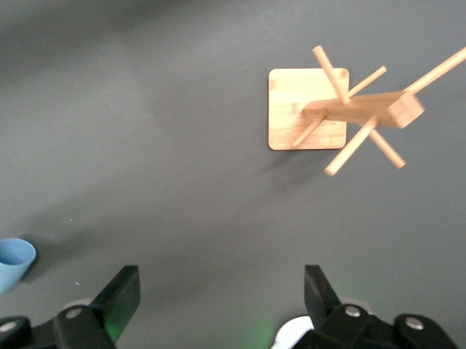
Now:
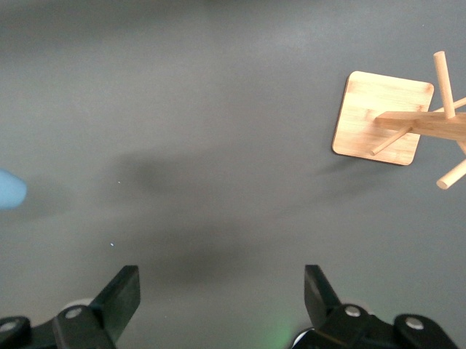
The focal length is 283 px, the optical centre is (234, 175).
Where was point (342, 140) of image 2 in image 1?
[276, 136]
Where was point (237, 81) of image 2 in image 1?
[164, 100]
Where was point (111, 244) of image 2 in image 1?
[76, 283]
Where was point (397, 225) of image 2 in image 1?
[347, 205]
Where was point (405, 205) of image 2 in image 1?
[349, 185]
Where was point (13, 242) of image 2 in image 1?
out of view
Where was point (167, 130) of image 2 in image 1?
[107, 159]
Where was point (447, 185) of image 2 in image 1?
[333, 172]
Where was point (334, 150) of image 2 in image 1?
[271, 147]
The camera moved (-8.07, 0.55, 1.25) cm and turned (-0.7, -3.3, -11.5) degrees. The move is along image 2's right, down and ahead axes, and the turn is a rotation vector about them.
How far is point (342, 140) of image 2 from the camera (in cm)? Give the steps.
Match in image 1: (276, 136)
Lens distortion: small
With the camera's turn undone = (276, 136) rotated by (0.7, 3.3, 11.5) degrees = (300, 143)
Shift in x = 300 - 342 = -42 px
Pixels from centre = 300 - 234 = 66 px
Depth = (focal length · move right - pixels from centre · move ahead) / shift = (283 · (-8.07) - 66 · 1.25) / (-42) = (-2283.81 - 82.5) / (-42) = -2366.31 / (-42) = 56.3 cm
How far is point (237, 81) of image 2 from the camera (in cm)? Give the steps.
Match in image 1: (164, 100)
Lens distortion: small
With the camera's turn undone = (164, 100) rotated by (0.7, 3.3, 11.5) degrees = (197, 86)
Shift in x = 197 - 237 = -40 px
Pixels from centre = 197 - 234 = -37 px
Depth = (focal length · move right - pixels from centre · move ahead) / shift = (283 · (-8.07) - (-37) · 1.25) / (-40) = (-2283.81 - (-46.25)) / (-40) = -2237.56 / (-40) = 55.9 cm
